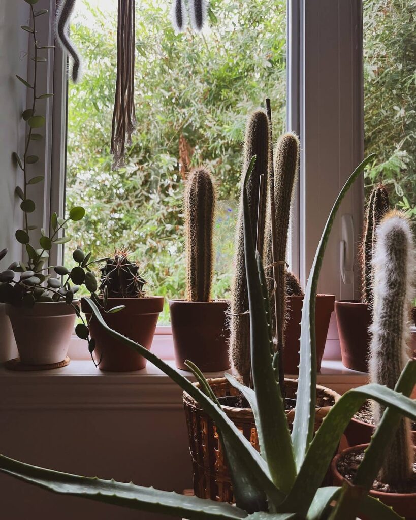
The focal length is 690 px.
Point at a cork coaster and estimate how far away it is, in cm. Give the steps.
Pixel: (34, 367)
Edges: (4, 365), (68, 364)
Size in pixels = √((68 − 4)² + (365 − 364)²) = 64 px
Physical size ≈ 11.4 cm
Distance from the camera = focal length × physical size / size in pixels = 690 × 11.4 / 64 = 122.9 cm
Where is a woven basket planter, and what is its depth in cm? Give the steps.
Pixel: (244, 421)
Edges: (193, 461), (324, 387)
Size in pixels = √((324 − 193)² + (461 − 387)²) = 150 px
Physical size ≈ 20.9 cm
Distance from the camera = focal length × physical size / size in pixels = 690 × 20.9 / 150 = 96.1 cm
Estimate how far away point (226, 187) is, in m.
1.427
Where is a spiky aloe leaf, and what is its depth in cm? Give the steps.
Pixel: (263, 364)
Edges: (250, 161), (286, 492)
Size in pixels = √((286 − 250)² + (492 − 161)²) = 333 px
Physical size ≈ 35.6 cm
Distance from the camera = focal length × physical size / size in pixels = 690 × 35.6 / 333 = 73.8 cm
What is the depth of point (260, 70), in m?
1.434
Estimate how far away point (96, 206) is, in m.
1.420
